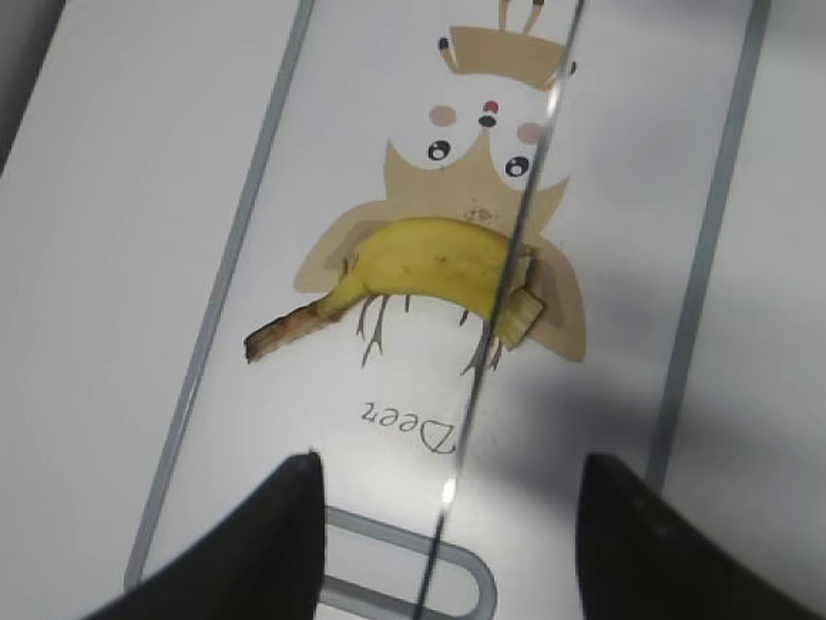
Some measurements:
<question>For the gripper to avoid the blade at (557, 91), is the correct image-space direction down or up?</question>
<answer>Down.</answer>
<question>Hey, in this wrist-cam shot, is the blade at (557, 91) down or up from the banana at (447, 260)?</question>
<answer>Up.</answer>
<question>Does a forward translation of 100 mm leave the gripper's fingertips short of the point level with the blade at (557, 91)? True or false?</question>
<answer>True.</answer>
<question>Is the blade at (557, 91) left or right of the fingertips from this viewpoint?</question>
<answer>Right.</answer>
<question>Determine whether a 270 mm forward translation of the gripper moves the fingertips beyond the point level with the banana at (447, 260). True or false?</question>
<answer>True.</answer>
